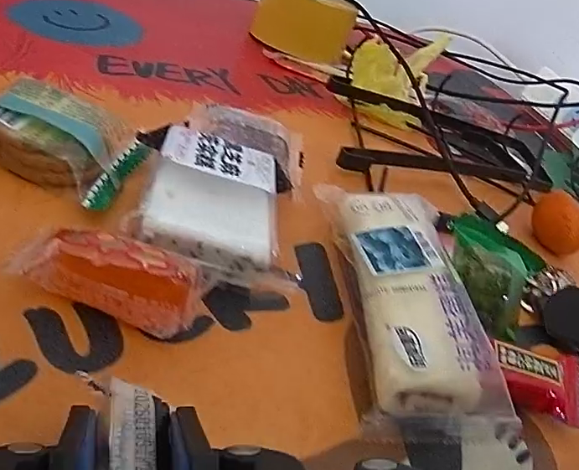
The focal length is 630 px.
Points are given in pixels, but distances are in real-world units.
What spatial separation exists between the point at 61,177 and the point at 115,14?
8.96 inches

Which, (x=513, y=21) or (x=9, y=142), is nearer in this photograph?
(x=9, y=142)

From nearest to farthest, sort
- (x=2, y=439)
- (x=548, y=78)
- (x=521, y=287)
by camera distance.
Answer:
(x=2, y=439), (x=521, y=287), (x=548, y=78)

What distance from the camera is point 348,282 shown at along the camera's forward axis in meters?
0.264

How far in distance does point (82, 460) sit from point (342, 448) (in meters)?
0.112

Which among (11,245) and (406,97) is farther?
(406,97)

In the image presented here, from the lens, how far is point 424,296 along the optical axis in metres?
0.227

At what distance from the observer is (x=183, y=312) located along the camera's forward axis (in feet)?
0.616

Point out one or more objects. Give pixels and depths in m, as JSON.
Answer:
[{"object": "cracker pack", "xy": [33, 131], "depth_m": 0.226}, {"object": "orange pack", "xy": [116, 279], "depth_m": 0.185}, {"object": "barcode", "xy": [133, 466], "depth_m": 0.123}, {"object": "long white roll", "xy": [409, 299], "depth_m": 0.227}, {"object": "tape roll", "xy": [300, 18], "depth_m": 0.448}, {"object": "white cake pack", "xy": [214, 207], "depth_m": 0.224}]

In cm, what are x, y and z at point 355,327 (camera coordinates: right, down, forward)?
(2.6, 3.5, 24.2)

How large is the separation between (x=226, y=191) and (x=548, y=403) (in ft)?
0.522

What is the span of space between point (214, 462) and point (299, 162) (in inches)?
8.50

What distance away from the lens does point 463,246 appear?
0.874 feet

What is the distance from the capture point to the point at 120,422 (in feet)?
0.420

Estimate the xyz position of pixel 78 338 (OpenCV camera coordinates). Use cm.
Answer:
(-6.5, 3.2, 18.3)

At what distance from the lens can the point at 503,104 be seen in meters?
0.644

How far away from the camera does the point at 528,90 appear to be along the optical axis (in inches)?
25.57

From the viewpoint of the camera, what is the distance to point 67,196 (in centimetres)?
23.3
